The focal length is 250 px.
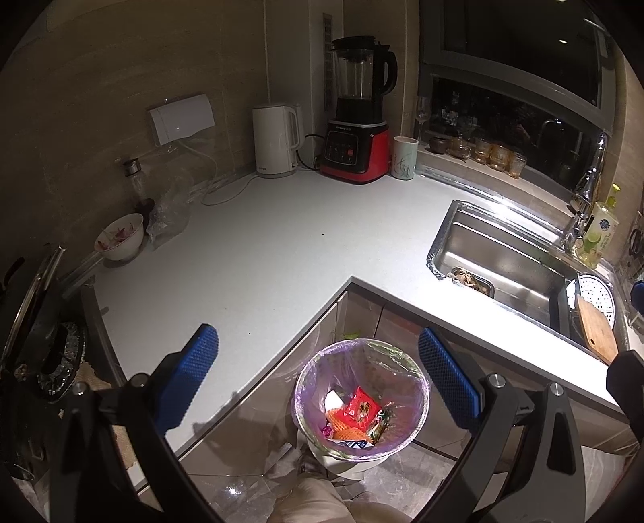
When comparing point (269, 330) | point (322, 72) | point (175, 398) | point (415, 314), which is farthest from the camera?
point (322, 72)

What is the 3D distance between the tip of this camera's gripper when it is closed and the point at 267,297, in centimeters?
30.3

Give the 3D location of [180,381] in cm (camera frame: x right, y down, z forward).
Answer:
(-4.8, 4.2, 7.1)

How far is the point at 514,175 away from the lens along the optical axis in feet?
2.147

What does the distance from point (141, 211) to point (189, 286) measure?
0.303m

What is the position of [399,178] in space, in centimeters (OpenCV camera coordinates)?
(27.9, -28.6, 78.0)

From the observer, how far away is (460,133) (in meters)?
0.719

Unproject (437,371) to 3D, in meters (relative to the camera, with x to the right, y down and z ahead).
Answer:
(0.050, 0.045, 0.087)

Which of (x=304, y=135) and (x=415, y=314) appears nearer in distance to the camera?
(x=415, y=314)

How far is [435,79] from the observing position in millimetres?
691

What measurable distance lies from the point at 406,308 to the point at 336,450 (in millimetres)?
290

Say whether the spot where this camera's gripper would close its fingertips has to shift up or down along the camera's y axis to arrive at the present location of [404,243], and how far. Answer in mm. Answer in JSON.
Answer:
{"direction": "up", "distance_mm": 74}

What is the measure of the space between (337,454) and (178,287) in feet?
1.431

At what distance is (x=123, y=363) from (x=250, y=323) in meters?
0.253

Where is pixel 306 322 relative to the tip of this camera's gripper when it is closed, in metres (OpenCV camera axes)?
(-0.017, 0.060, 0.249)

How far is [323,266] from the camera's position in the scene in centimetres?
47.6

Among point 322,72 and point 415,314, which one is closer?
point 415,314

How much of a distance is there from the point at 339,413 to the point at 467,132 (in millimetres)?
1046

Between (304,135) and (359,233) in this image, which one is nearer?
(359,233)

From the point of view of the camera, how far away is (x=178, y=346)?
0.342m

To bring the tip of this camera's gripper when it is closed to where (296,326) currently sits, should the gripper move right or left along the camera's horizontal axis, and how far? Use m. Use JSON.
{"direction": "left", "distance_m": 0.032}

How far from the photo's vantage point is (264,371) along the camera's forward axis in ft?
1.073

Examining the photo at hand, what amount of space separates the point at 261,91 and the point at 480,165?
0.845 metres

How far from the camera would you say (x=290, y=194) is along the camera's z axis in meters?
0.707

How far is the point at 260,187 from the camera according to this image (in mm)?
748

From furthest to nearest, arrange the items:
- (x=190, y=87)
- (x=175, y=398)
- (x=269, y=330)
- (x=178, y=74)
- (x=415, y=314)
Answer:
(x=190, y=87)
(x=178, y=74)
(x=415, y=314)
(x=269, y=330)
(x=175, y=398)

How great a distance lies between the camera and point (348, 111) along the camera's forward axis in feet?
2.144
